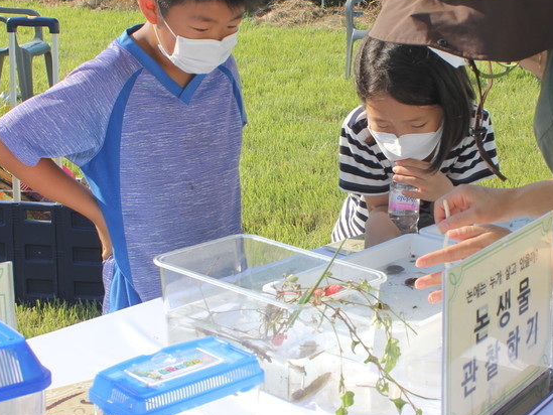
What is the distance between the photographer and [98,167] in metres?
1.94

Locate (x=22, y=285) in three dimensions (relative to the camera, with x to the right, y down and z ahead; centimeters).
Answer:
(-98, 30, 351)

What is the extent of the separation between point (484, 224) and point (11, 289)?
763 millimetres

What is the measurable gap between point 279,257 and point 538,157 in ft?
12.7

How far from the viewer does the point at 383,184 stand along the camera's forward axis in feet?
7.60

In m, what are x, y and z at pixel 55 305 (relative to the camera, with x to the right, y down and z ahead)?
(-0.84, 0.37, 3.45)

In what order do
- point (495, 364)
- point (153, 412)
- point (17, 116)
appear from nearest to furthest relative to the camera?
point (153, 412)
point (495, 364)
point (17, 116)

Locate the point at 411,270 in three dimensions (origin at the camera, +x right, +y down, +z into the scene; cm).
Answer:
(27, 12, 173)

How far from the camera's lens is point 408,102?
1.99m

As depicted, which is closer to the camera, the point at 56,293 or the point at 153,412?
the point at 153,412

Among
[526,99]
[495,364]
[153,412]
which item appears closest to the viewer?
[153,412]

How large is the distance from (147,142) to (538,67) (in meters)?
0.98

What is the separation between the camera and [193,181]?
6.64ft

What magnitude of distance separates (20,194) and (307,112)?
3.26 metres

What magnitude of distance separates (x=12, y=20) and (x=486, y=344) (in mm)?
2695

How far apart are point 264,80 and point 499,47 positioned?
646 cm

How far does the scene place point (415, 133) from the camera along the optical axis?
204 cm

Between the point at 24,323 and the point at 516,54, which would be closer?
the point at 516,54

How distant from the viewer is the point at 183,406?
3.43 ft

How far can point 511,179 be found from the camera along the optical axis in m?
4.53

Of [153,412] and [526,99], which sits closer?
[153,412]

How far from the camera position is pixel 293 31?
1004cm

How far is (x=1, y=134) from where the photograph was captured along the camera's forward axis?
1795 millimetres
